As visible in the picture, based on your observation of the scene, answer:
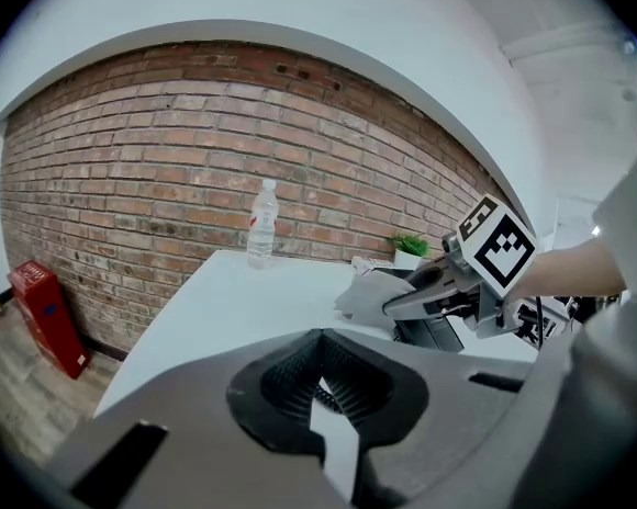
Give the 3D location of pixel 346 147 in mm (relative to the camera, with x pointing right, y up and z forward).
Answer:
(95, 363, 497)

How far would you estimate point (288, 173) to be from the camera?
0.480 meters

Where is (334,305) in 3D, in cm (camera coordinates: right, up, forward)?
(3.4, -10.8, 34.1)

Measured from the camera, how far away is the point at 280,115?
413 mm

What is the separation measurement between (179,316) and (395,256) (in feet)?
2.225

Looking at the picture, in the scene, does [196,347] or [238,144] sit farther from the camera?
[238,144]

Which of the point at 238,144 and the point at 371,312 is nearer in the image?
the point at 371,312

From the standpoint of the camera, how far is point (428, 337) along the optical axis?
213mm

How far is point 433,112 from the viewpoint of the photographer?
0.449 metres

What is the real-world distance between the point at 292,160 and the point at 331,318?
1.507ft

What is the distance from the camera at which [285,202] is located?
19.90 inches

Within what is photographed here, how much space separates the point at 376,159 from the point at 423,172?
0.835 ft

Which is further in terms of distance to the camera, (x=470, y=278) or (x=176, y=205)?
(x=176, y=205)

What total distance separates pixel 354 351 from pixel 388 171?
2.149 ft

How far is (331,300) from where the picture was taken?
1.186 ft

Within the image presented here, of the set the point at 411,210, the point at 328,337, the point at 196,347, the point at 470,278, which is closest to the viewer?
the point at 328,337

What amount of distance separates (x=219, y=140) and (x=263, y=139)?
5.32 inches

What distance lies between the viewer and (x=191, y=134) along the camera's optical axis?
359 millimetres

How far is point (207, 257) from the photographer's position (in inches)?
19.26

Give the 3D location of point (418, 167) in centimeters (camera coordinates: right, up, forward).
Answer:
(42.8, 36.9, 59.0)

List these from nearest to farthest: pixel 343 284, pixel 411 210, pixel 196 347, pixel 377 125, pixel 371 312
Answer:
1. pixel 196 347
2. pixel 371 312
3. pixel 343 284
4. pixel 377 125
5. pixel 411 210

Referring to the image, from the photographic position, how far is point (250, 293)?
311mm

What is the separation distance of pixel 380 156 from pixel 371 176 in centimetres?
8.7
